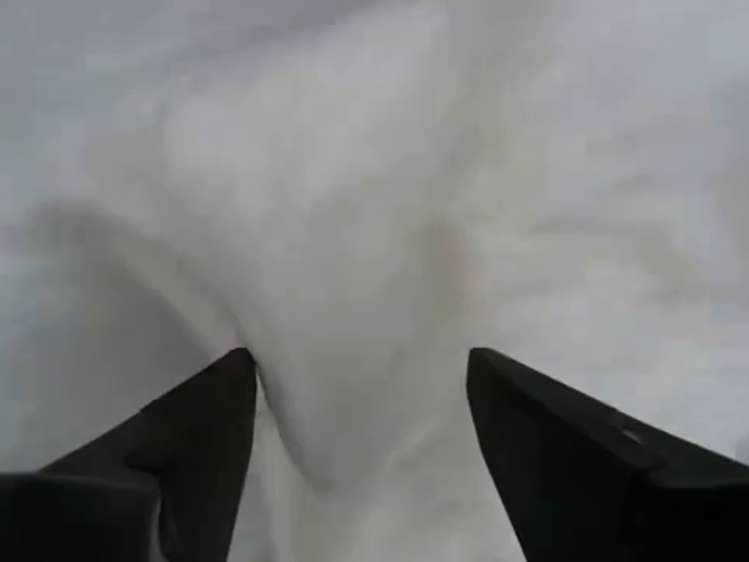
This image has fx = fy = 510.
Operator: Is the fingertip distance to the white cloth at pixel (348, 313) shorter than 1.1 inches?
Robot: No.
